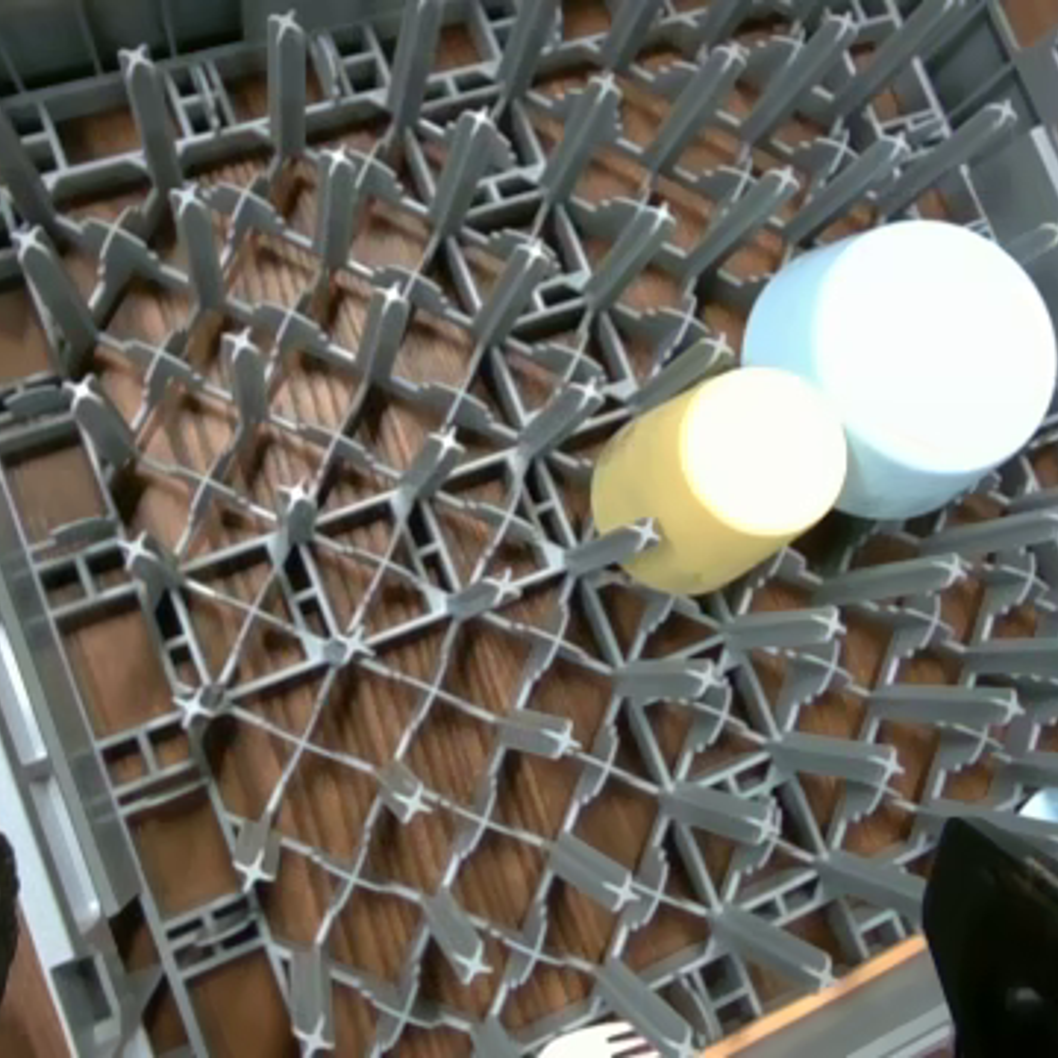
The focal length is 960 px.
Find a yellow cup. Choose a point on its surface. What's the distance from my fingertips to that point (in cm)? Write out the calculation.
Where the fingertips would meet: at (466, 870), depth ≈ 9.5 cm
Yellow cup: at (727, 465), depth ≈ 30.9 cm
Forward = object depth - fingertip depth = 30.9 - 9.5 = 21.4 cm
Right of the fingertips ≈ 8.2 cm
Down from the fingertips ≈ -5.5 cm
Total distance = √(forward² + right² + down²) = √(21.4² + 8.2² + (-5.5)²) = 23.6 cm
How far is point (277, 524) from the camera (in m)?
0.374
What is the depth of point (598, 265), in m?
0.430
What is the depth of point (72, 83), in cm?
38.6
